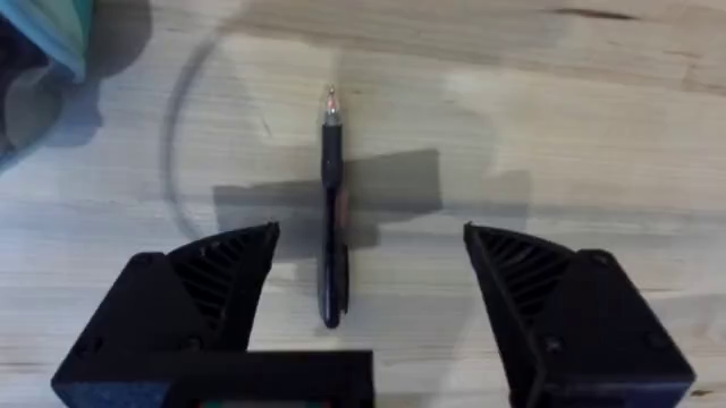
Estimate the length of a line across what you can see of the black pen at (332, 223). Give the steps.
Real span ≈ 14.5 cm
Edge pixels: (332, 87), (332, 328)
Apparent span = 328 − 87 = 241 px
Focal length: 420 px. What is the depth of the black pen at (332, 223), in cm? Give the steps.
Distance from the camera = focal length × real span / apparent span = 420 × 14.5 / 241 = 25.3 cm
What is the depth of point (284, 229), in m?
0.24
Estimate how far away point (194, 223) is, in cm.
23.3
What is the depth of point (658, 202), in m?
0.28
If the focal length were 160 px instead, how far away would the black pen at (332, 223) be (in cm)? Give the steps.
Distance from the camera = focal length × real span / apparent span = 160 × 14.5 / 241 = 9.6 cm
